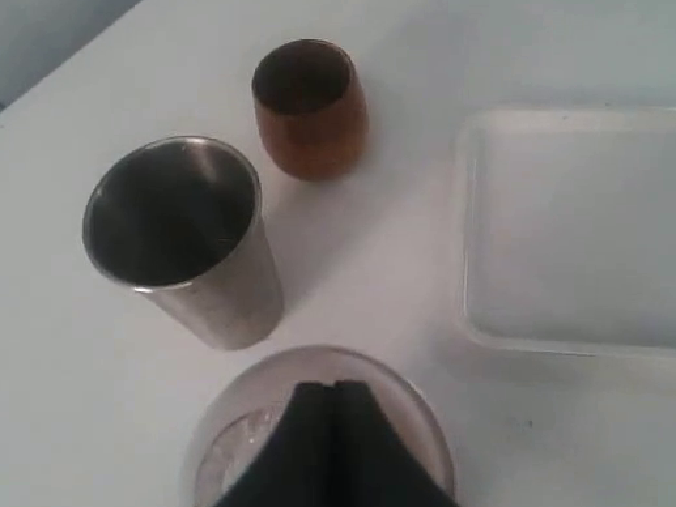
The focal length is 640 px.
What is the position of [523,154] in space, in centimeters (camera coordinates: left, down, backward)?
(-13.1, -7.0, -45.9)

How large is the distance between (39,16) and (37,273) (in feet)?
0.833

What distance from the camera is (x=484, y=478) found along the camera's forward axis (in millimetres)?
362

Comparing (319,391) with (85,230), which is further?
(85,230)

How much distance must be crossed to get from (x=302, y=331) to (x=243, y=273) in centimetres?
10.0

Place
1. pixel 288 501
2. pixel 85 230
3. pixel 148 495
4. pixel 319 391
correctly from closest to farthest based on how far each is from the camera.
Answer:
pixel 288 501 → pixel 319 391 → pixel 85 230 → pixel 148 495

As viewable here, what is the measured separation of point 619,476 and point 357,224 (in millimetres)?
219

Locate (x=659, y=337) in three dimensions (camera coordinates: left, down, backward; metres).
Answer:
(-0.188, 0.049, -0.387)

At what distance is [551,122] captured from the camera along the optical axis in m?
0.463

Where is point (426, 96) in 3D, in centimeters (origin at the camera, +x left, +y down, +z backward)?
(-6.9, -12.2, -49.9)

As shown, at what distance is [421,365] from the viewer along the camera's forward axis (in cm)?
39.8

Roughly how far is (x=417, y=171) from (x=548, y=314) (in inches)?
5.38

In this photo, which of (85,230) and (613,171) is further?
(613,171)

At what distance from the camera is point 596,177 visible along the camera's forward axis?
44.3 centimetres

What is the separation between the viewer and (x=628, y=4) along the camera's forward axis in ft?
1.688

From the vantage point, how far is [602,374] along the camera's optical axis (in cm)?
38.1

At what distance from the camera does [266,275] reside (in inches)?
14.49

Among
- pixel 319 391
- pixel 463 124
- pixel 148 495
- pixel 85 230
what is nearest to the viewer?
pixel 319 391

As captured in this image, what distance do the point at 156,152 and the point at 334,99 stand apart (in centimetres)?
13.6

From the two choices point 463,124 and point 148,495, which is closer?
point 148,495

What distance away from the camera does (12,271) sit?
47.6 cm

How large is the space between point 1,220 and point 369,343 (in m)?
0.309

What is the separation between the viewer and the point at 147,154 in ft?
1.137
